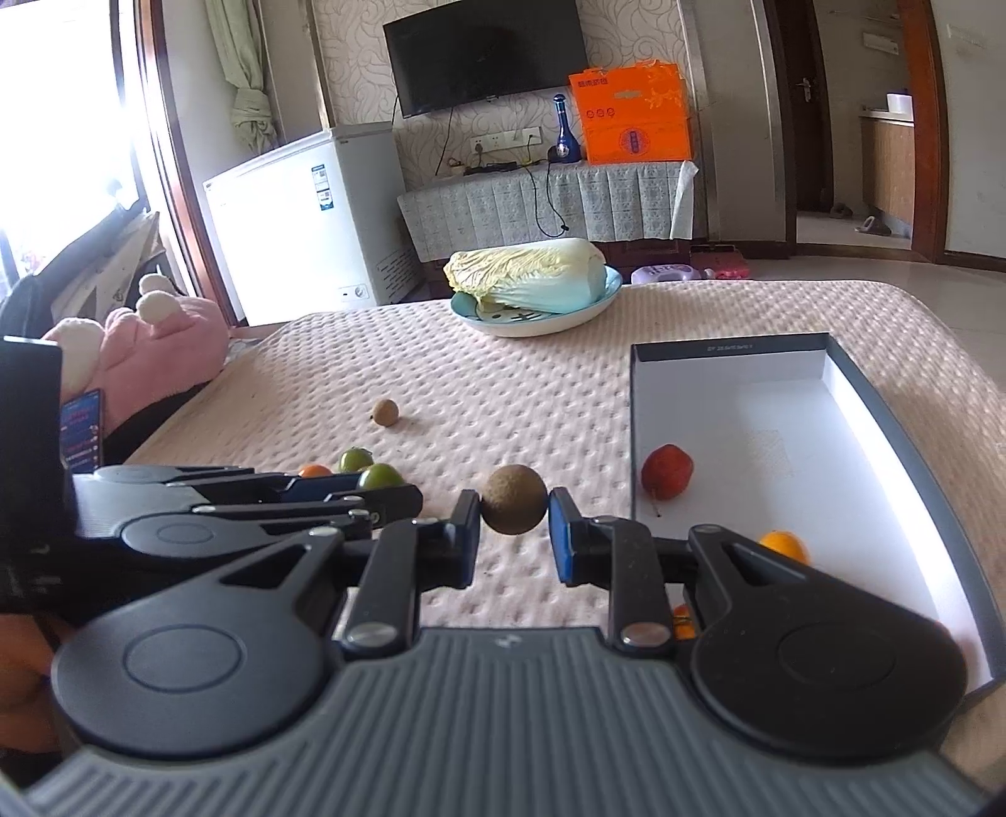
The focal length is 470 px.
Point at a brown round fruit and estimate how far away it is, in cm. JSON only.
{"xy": [515, 494], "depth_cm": 13.7}
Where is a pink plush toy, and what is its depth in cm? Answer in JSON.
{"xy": [151, 352], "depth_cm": 46.4}
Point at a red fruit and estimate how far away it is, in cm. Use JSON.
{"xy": [665, 475], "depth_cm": 25.4}
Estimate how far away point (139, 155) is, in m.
1.56
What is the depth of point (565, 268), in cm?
48.1
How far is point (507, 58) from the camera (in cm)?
171.7
